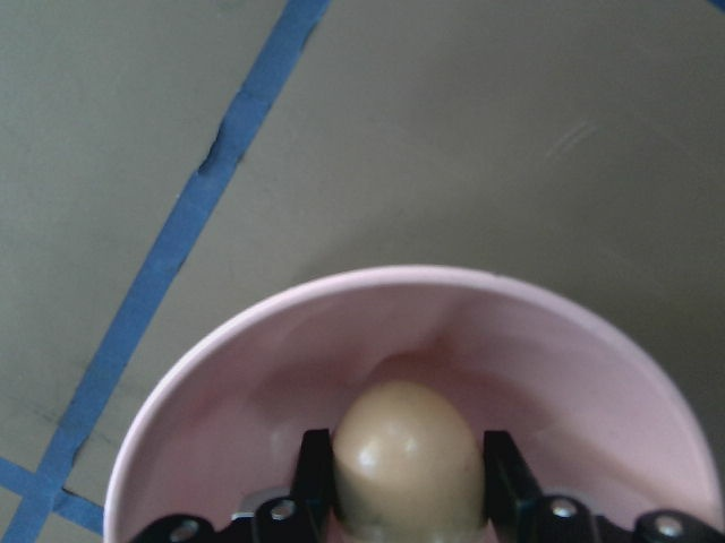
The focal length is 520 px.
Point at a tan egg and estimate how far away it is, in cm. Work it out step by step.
Location: (408, 458)
Opposite edges: (335, 464), (483, 461)
Size in pixels = sqrt((483 - 335)^2 + (464 - 461)^2) = 148 px
Actual size ≈ 3.9 cm
Depth = focal length * actual size / size in pixels = 520 * 3.9 / 148 = 13.7 cm
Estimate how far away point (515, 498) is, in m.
0.12
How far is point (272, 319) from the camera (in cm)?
10.6
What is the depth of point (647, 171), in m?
0.15
